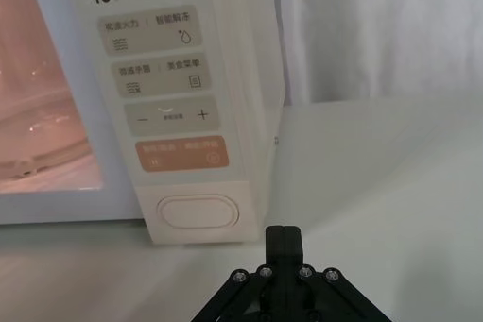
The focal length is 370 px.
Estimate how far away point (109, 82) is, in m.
0.22
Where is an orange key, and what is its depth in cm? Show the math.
Pixel: (181, 154)
Edge pixels: (139, 158), (225, 150)
Apparent size = √((225 - 139)² + (158 - 150)²) = 86 px
Physical size ≈ 5.7 cm
Distance = focal length × physical size / apparent size = 370 × 5.7 / 86 = 24.5 cm
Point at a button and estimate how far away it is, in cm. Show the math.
Pixel: (197, 212)
Edge pixels: (158, 211), (238, 211)
Apparent size = 238 - 158 = 80 px
Physical size ≈ 5.6 cm
Distance = focal length × physical size / apparent size = 370 × 5.6 / 80 = 25.9 cm
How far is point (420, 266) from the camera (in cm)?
24.0
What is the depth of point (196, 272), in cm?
25.9
